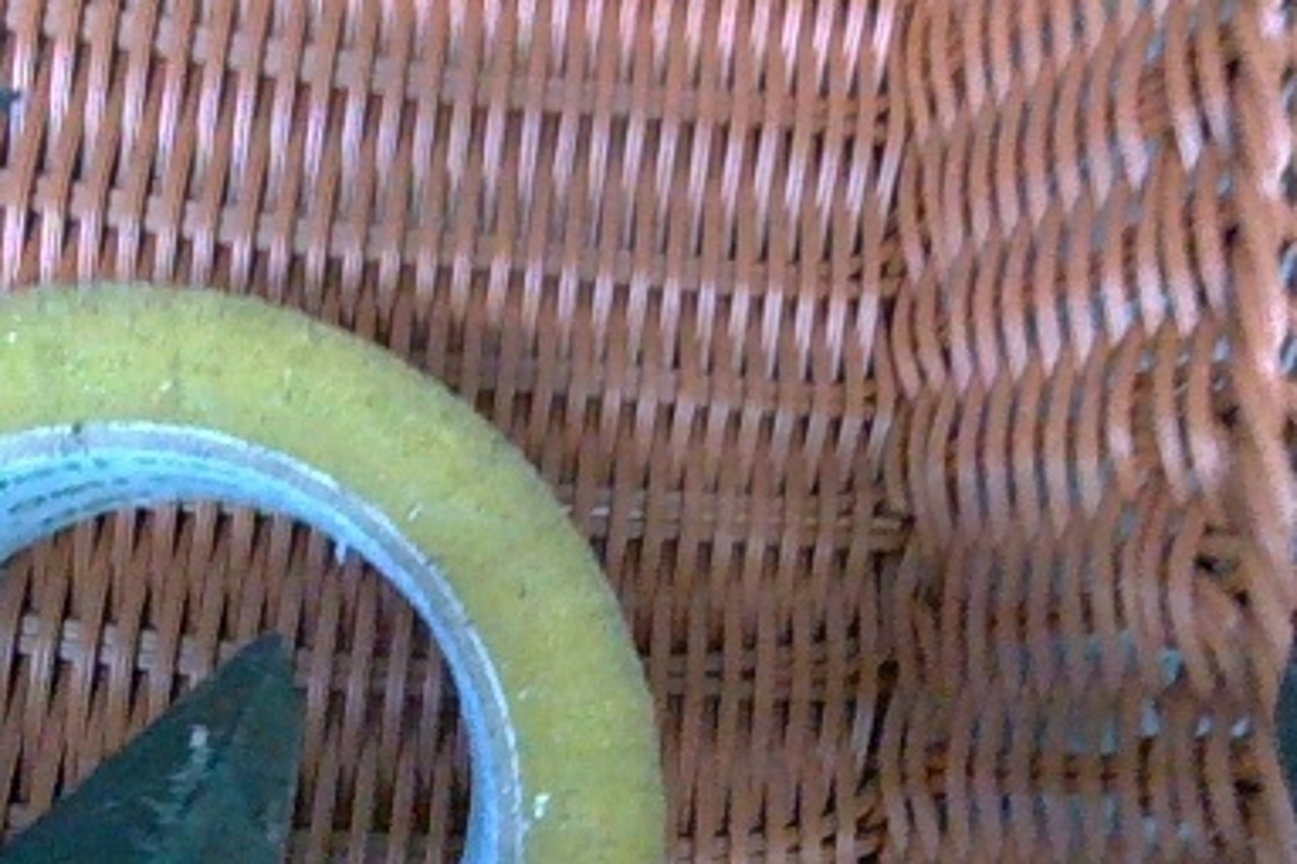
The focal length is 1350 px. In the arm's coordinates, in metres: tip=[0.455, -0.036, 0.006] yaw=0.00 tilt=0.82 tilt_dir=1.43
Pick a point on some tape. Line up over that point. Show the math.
Tape: at (546, 655)
Where the gripper would land: (663, 691)
Gap right in the image ~ -0.012 m
Gap up in the image ~ 0.003 m
Image right, in the arm's axes = (cos(yaw), sin(yaw)) = (cos(0.00), sin(0.00)) = (1.000, 0.000)
Image up, in the arm's axes = (-sin(yaw), cos(yaw)) = (0.000, 1.000)
Move = gap right * image right + gap up * image up = -0.012 * (1.000, 0.000) + 0.003 * (0.000, 1.000) = (-0.012, 0.003) m
Goal = tip + move = (0.455, -0.036) + (-0.012, 0.003) = (0.443, -0.033) m
Length of the move = sqrt((-0.012)**2 + 0.003**2) = 0.012 m
Lined up before the move (within 0.02 m)? 0.012 < 0.02, so yes
